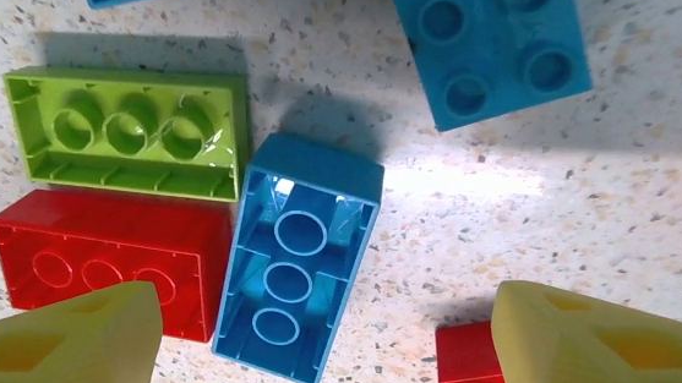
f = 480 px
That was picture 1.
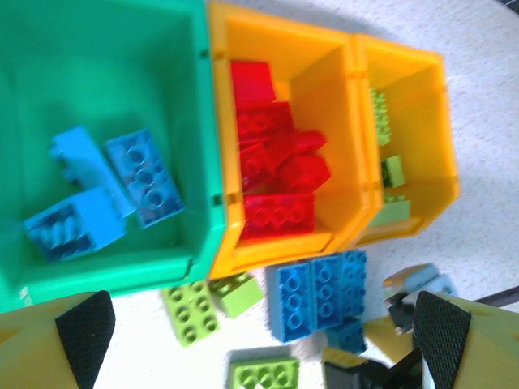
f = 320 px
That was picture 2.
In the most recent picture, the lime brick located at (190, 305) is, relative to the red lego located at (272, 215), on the left.
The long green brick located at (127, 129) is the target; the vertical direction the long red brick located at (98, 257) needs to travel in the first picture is up.
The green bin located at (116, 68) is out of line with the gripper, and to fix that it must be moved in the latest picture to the right.
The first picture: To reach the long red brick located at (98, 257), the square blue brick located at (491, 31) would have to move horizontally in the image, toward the left.
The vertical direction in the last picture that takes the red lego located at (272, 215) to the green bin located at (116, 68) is up.
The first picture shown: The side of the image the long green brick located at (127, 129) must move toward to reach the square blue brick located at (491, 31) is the right.
